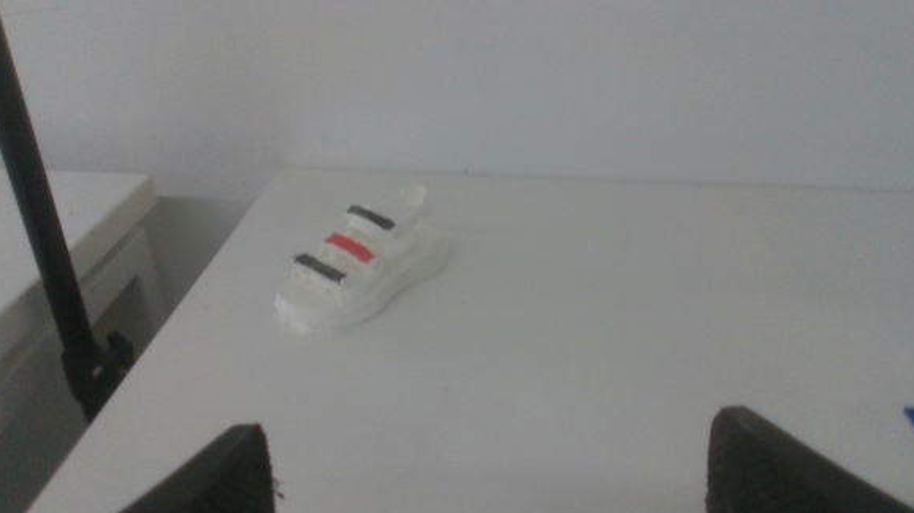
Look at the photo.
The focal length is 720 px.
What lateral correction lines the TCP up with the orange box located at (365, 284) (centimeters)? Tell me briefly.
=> I can't answer that: there isn't an orange box in the photo.
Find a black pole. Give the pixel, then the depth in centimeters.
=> (38, 238), 43.1 centimeters
